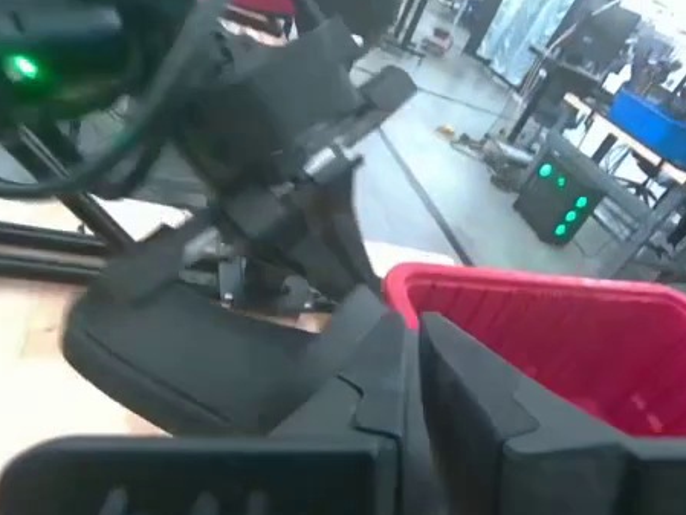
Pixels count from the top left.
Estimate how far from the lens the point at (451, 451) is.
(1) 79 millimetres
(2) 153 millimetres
1
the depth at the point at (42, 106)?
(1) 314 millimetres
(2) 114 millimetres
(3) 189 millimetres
3
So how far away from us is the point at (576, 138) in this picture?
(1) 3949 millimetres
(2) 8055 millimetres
1
